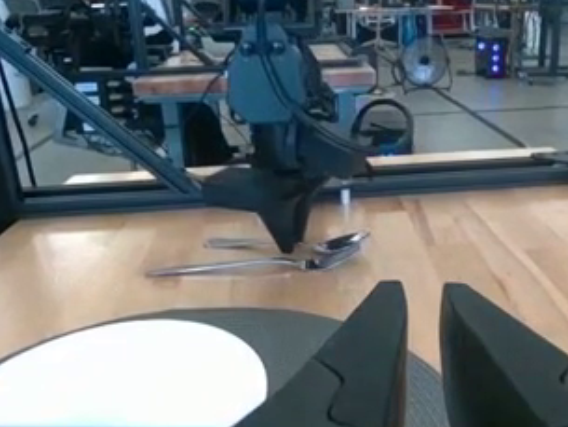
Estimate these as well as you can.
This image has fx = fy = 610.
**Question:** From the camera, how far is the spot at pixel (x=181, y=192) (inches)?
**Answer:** 31.6 in

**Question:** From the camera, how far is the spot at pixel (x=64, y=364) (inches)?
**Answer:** 13.7 in

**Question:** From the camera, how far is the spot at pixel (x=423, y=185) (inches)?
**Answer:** 30.7 in

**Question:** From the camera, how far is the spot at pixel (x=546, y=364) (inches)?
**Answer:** 2.8 in

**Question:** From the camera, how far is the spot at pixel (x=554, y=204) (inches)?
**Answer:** 27.8 in

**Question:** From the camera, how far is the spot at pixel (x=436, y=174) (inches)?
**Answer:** 31.3 in

